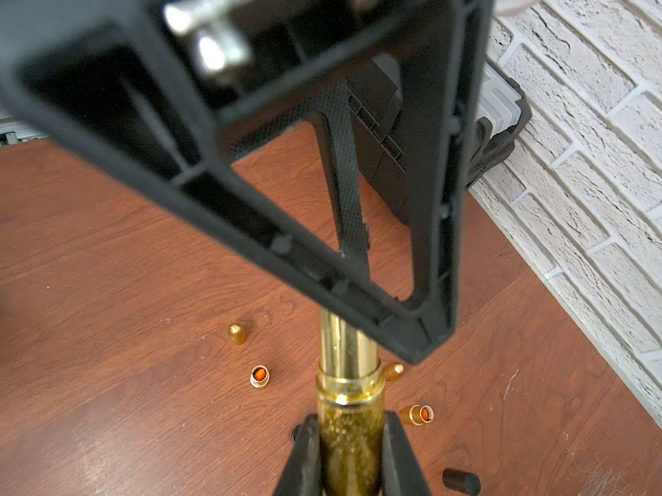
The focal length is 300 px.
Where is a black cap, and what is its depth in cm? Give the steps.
Location: (461, 481)
Edges: (442, 474), (480, 487)
Size in the image = sqrt((480 - 442)**2 + (487 - 474)**2) = 40 px
Physical size ~ 4.6 cm
Depth = focal length * physical size / size in the image = 300 * 4.6 / 40 = 34.5 cm
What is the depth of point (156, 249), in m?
0.388
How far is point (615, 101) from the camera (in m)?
0.390
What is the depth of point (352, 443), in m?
0.079
